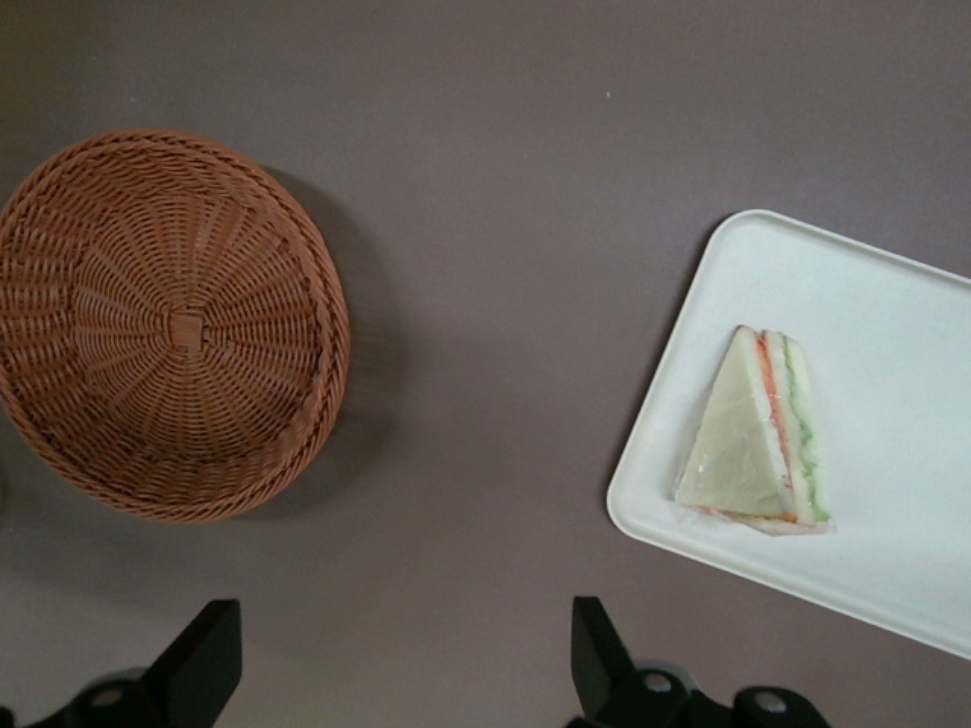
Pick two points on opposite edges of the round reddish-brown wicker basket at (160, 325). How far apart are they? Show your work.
Actual size ≈ 28.3 cm
Edge pixels: (175, 135), (175, 519)
Size in pixels = 519 - 135 = 384 px
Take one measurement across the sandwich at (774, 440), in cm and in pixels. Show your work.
Actual size ≈ 13.1 cm
Edge pixels: (747, 525), (802, 354)
Size in pixels = sqrt((802 - 747)^2 + (525 - 354)^2) = 180 px
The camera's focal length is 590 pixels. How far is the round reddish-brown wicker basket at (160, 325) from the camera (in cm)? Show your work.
Distance from the camera = focal length * actual size / size in pixels = 590 * 28.3 / 384 = 43.5 cm
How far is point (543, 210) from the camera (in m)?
0.44
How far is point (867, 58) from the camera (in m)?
0.40
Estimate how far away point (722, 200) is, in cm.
42.8
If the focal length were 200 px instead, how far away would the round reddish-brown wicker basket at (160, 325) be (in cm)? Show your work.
Distance from the camera = focal length * actual size / size in pixels = 200 * 28.3 / 384 = 14.7 cm
